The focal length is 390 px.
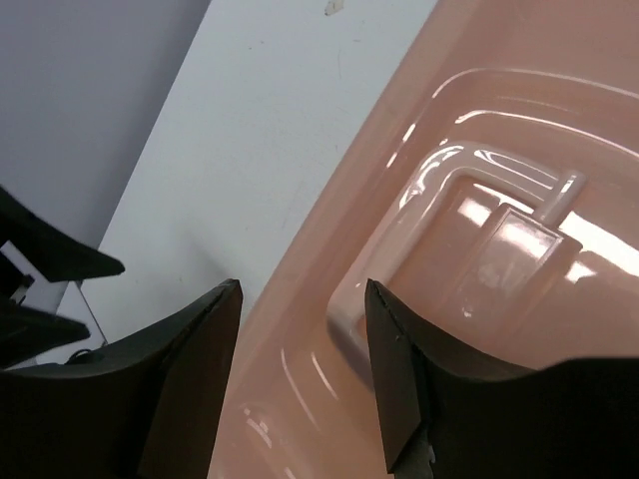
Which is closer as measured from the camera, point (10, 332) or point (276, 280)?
point (10, 332)

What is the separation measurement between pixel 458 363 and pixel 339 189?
1.240 feet

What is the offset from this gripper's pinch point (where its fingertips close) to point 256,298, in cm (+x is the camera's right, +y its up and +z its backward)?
(-7.5, -5.2, -35.2)

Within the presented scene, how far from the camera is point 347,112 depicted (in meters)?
0.457

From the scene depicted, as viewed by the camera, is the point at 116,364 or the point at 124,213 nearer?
the point at 116,364

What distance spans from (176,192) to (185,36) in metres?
0.285

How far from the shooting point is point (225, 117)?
0.584m

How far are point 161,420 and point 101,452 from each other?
0.054 ft

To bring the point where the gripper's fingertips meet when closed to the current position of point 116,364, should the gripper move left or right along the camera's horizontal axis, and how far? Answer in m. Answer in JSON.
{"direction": "left", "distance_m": 0.031}

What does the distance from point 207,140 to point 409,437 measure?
0.590m

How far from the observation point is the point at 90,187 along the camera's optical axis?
0.720 m

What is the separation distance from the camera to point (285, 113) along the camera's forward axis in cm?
51.5

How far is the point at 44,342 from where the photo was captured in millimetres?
280

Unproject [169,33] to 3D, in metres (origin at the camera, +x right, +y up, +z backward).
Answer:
(-0.257, 0.362, -0.661)

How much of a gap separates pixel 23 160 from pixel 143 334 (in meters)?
0.711

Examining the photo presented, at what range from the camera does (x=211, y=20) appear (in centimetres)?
63.9

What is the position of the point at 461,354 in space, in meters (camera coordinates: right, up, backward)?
(0.029, -0.023, -0.080)

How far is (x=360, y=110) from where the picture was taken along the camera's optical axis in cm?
44.8

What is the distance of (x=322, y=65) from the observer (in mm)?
489

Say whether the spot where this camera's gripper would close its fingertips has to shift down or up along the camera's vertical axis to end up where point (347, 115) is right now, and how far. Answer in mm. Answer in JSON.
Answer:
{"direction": "up", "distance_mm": 169}

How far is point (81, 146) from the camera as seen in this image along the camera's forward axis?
2.203 ft

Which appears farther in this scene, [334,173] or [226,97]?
[226,97]

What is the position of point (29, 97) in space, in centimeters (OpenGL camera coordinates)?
(-43.9, 22.4, -58.5)

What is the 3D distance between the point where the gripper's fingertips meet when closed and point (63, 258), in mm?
280

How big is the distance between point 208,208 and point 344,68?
0.275m

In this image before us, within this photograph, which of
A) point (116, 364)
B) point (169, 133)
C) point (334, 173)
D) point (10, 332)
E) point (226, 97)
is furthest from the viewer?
point (169, 133)

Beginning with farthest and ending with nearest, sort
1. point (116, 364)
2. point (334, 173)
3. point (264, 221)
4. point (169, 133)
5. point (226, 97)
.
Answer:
1. point (169, 133)
2. point (226, 97)
3. point (264, 221)
4. point (334, 173)
5. point (116, 364)
